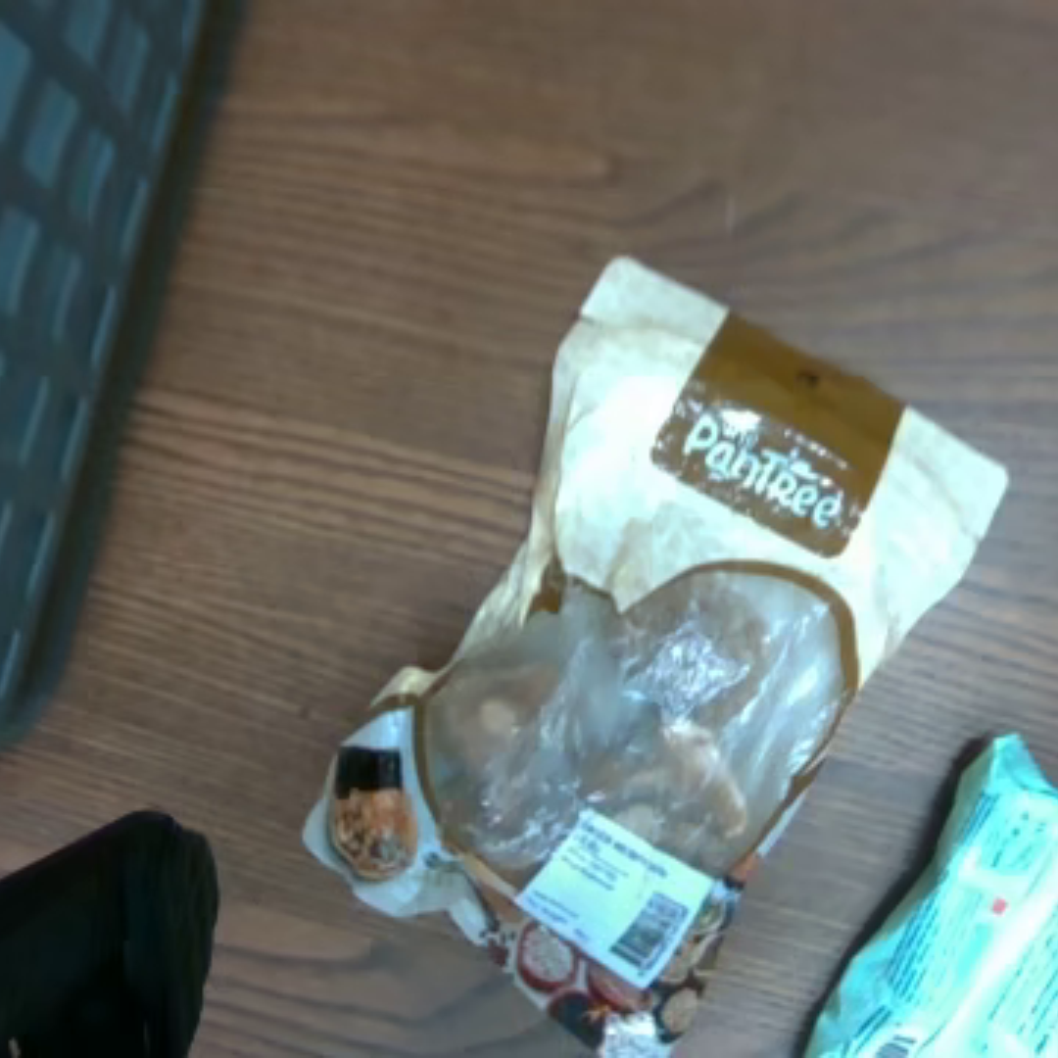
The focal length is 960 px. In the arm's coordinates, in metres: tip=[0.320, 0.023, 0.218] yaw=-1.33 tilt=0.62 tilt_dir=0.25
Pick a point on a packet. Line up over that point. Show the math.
Packet: at (571, 777)
Going straight down, the gripper lands at: (655, 750)
Offset right in the image ≈ -0.025 m
Offset up in the image ≈ -0.008 m
Image right, in the arm's axes = (cos(yaw), sin(yaw)) = (cos(-1.33), sin(-1.33)) = (0.238, -0.971)
Image up, in the arm's axes = (-sin(yaw), cos(yaw)) = (0.971, 0.238)
Move = offset right × image right + offset up × image up = -0.025 × (0.238, -0.971) + (-0.008) × (0.971, 0.238) = (-0.014, 0.022) m
Target = tip + move = (0.320, 0.023) + (-0.014, 0.022) = (0.306, 0.045) m
Distance to move = √((-0.014)² + 0.022²) = 0.026 m
Lined up already (within 0.02 m)? 0.026 ≥ 0.02, so no
